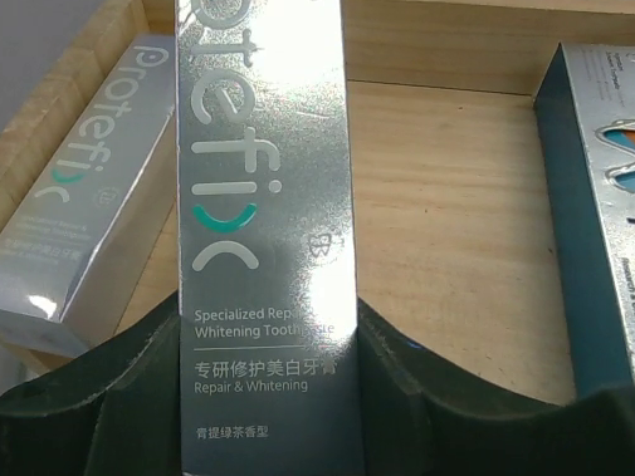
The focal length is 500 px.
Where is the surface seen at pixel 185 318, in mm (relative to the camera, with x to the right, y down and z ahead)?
(-32, 19, 117)

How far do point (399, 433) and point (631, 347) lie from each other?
113 mm

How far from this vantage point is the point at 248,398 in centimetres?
11.5

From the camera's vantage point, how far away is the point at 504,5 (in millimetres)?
248

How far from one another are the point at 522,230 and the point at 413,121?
0.084 metres

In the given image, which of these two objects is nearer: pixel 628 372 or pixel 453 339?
pixel 628 372

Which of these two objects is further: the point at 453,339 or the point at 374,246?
the point at 374,246

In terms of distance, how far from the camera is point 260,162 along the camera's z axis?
12.4 cm

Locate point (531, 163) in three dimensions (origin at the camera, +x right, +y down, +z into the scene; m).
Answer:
(0.106, -0.037, 0.255)

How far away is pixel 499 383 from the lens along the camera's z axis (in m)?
0.189

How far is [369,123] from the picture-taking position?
0.271 metres

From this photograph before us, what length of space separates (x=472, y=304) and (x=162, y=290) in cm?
13.0

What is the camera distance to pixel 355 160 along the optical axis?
25.6 cm

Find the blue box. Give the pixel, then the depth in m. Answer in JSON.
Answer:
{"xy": [624, 225], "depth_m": 0.185}

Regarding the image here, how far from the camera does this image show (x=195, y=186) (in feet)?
0.399

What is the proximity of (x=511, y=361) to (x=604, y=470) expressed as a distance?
169 millimetres

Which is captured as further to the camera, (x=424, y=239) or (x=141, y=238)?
(x=424, y=239)

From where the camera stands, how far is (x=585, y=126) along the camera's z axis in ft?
0.705
